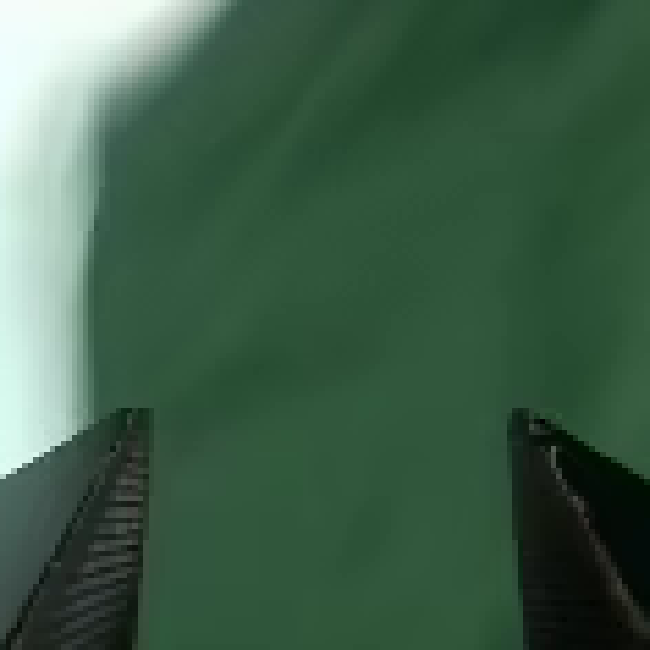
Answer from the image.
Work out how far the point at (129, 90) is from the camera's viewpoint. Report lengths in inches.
9 inches
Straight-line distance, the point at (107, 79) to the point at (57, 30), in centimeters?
1 centimeter
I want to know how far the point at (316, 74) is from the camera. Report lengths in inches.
9 inches
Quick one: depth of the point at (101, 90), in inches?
8 inches
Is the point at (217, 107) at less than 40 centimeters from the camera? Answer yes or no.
yes
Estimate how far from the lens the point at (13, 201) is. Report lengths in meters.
0.22 meters
